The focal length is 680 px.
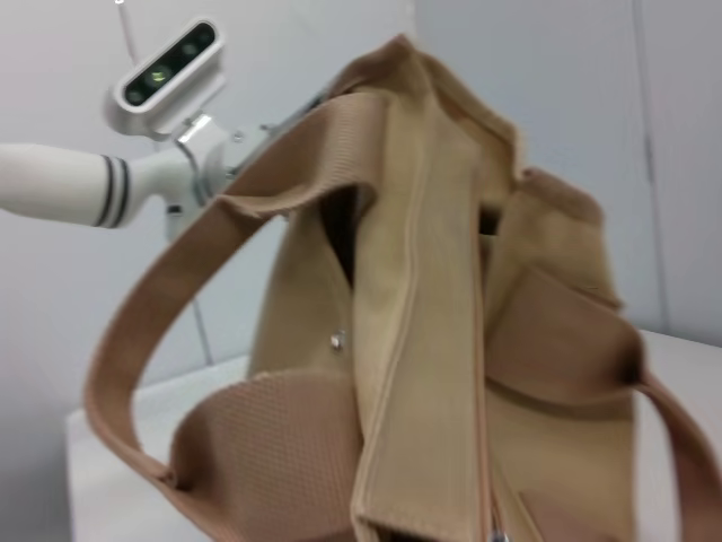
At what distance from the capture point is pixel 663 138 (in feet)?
2.242

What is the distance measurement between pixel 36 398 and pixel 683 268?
74.9 cm

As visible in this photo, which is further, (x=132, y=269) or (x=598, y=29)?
(x=132, y=269)

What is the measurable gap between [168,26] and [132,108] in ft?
1.578

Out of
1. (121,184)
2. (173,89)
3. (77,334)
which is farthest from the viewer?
(77,334)

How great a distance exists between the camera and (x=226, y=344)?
3.049ft

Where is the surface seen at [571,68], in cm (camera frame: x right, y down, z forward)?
(22.4, -22.6, 76.1)

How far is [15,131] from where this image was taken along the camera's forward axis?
2.609 feet

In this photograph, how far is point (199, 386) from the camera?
852mm

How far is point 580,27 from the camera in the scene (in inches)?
28.90

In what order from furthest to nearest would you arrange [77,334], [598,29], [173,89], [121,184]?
[77,334] > [598,29] > [121,184] > [173,89]

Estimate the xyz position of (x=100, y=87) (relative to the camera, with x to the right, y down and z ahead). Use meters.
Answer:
(-0.321, -0.222, 0.827)

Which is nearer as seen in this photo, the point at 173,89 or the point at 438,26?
the point at 173,89

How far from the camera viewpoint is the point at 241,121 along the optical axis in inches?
35.57

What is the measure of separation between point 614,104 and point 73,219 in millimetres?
539

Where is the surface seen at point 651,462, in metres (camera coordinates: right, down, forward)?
(0.204, 0.137, 0.497)

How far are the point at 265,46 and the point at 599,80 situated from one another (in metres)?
0.427

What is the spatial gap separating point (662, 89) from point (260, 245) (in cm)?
53.0

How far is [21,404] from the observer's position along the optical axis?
0.826 meters

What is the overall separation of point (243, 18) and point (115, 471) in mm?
569

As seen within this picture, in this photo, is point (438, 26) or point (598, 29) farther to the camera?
point (438, 26)

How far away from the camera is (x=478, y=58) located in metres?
0.887

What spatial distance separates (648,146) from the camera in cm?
70.3
